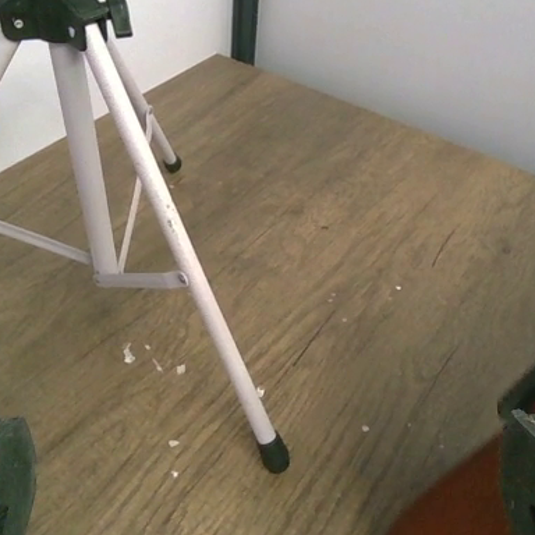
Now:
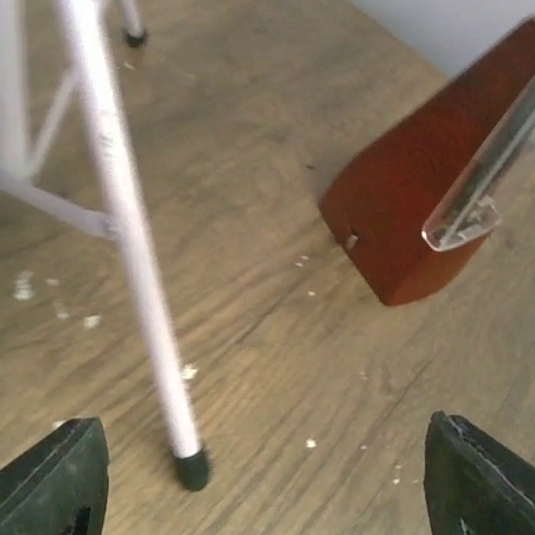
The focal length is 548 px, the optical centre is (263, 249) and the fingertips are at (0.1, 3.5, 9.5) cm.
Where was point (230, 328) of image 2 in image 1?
[285, 355]
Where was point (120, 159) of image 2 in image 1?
[179, 232]
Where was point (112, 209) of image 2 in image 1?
[181, 266]
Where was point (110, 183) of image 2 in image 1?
[177, 248]
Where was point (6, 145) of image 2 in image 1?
[101, 252]
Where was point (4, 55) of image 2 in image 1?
[96, 188]
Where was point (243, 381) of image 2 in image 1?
[302, 391]
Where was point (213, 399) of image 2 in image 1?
[282, 408]
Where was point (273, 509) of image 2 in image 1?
[345, 479]
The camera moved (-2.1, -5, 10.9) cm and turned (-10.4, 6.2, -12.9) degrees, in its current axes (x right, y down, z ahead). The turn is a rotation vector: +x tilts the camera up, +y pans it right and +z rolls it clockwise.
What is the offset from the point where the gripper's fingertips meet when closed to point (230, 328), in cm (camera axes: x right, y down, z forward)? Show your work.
Same point in image 1: (285, 355)
Lens distortion: small
With the camera's turn undone = (285, 355) rotated by (10.4, -6.2, 12.9) degrees = (213, 251)
Parallax in y = 251 - 328 = -77 px
Pixels from centre = 251 - 249 = 2 px
Depth = (focal length * move down - pixels from centre * move ahead) / parallax = (548 * (-5) - 2 * 10.9) / (-77) = (-2740 - 21.8) / (-77) = -2761.8 / (-77) = 35.9 cm
Right of the camera = (x - centre x) * depth / focal length = (230 - 263) * 35.9 / 548 = -2.2 cm
Down from the camera = (y - centre y) * depth / focal length = (328 - 249) * 35.9 / 548 = 5.2 cm
Offset = (right, down, depth) - fingertips = (-2.2, 5.2, 35.9) - (0.1, 3.5, 9.5) = (-2.3, 1.7, 26.4) cm
Would closing now pinch that exact spot? no
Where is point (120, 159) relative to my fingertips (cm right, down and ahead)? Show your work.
Same point in image 1: (179, 232)
Lens distortion: small
With the camera's turn undone = (179, 232) rotated by (10.4, -6.2, 12.9) degrees = (132, 104)
Parallax in y = 104 - 159 = -55 px
Pixels from centre = 104 - 249 = -145 px
Depth = (focal length * move down - pixels from centre * move ahead) / parallax = (548 * (-5) - (-145) * 10.9) / (-55) = (-2740 - (-1580.5)) / (-55) = -1159.5 / (-55) = 21.1 cm
Right of the camera = (x - centre x) * depth / focal length = (120 - 263) * 21.1 / 548 = -5.5 cm
Down from the camera = (y - centre y) * depth / focal length = (159 - 249) * 21.1 / 548 = -3.5 cm
Offset = (right, down, depth) - fingertips = (-5.5, -3.5, 21.1) - (0.1, 3.5, 9.5) = (-5.6, -7.0, 11.6) cm
Would closing now pinch that exact spot? no
